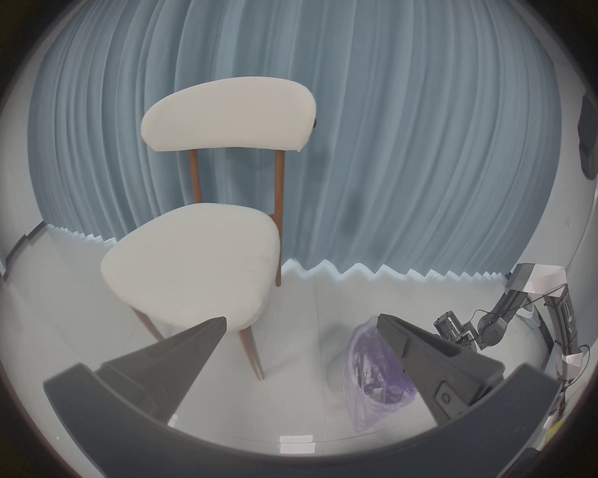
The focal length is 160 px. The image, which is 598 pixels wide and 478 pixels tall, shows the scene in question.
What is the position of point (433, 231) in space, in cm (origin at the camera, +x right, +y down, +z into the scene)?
(71.3, -4.1, 70.0)

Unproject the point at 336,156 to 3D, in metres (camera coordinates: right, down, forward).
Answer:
(0.138, -0.296, 0.531)

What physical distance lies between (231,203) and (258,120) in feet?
1.183

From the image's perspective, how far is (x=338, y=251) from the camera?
0.842 metres

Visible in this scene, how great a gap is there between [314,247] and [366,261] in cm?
38.1

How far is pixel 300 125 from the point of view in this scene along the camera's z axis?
30.3cm

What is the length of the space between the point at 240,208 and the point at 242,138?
0.202 meters

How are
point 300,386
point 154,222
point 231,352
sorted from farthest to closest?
point 231,352
point 300,386
point 154,222

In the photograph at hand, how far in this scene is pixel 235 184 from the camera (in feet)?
1.954

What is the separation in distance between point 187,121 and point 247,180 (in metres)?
0.320

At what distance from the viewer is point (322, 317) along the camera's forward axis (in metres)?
0.669

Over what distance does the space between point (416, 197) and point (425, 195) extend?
0.427 feet

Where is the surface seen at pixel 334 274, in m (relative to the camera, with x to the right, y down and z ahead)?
(0.209, 0.196, 0.897)

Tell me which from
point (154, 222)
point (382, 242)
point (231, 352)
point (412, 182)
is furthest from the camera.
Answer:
point (382, 242)

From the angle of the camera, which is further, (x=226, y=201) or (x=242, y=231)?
(x=226, y=201)

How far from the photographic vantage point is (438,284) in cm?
87.9

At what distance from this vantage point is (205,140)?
1.240 feet

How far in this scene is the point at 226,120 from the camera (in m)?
0.348

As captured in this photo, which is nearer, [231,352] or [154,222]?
[154,222]

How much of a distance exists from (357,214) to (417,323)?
0.649 metres

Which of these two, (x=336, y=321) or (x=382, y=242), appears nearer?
(x=336, y=321)

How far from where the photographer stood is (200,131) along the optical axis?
13.99 inches

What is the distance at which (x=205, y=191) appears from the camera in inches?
23.77
